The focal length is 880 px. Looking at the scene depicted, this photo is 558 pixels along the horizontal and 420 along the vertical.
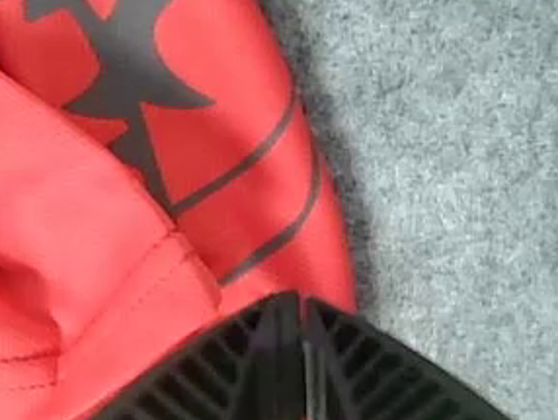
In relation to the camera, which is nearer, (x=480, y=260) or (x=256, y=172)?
(x=256, y=172)

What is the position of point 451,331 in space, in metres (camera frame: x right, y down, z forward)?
(0.047, 0.033, 0.239)

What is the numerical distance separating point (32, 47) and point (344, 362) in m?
0.12

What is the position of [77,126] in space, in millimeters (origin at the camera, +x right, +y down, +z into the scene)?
(-45, -19, 202)

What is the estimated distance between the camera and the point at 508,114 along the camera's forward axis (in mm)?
220

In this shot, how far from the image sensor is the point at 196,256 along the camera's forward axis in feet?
0.64

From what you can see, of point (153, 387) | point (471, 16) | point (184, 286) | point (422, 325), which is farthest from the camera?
point (422, 325)

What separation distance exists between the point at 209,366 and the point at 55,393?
0.11 m

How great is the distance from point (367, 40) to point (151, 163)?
2.44 inches

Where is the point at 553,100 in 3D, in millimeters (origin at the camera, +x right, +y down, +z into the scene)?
(70, -28, 218)

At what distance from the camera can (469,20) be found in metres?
0.21

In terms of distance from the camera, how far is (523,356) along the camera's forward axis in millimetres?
239

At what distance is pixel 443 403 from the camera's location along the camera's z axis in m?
0.10

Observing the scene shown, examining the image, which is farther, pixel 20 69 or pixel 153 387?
pixel 20 69

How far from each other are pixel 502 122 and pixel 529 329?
0.06 meters

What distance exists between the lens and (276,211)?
21.2 cm

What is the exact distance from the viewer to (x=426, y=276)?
0.23m

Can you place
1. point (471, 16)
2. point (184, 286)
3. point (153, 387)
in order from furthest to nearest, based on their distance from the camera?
point (471, 16), point (184, 286), point (153, 387)

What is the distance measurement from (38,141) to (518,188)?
11.9cm

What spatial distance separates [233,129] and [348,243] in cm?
4.8

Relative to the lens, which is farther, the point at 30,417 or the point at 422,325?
the point at 422,325

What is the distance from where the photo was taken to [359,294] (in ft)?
0.78

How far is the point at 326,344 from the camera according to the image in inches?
4.76
